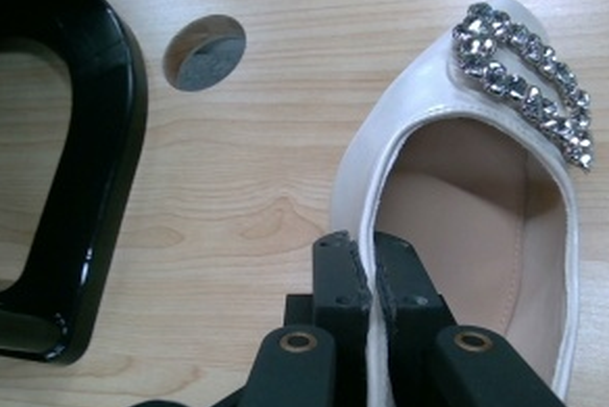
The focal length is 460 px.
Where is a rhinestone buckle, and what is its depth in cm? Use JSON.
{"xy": [486, 32], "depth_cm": 12.3}
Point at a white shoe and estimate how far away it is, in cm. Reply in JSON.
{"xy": [453, 180], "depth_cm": 16.5}
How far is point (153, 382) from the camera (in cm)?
19.2
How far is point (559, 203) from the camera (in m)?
0.148
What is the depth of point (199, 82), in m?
0.242
